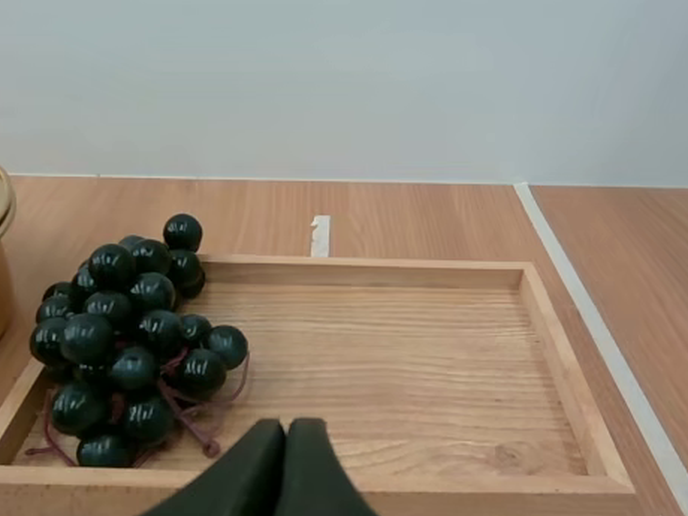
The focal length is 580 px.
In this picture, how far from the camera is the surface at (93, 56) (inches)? That's 17.1 in.
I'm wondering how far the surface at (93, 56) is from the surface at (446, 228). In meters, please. Just about 0.289 m.
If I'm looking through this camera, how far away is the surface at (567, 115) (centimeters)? The depth is 45.7 cm.
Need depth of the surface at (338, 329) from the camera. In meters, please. It's about 0.317 m away.
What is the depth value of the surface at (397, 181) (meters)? The depth is 0.489 m.
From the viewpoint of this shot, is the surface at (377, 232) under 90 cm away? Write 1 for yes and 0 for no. 1
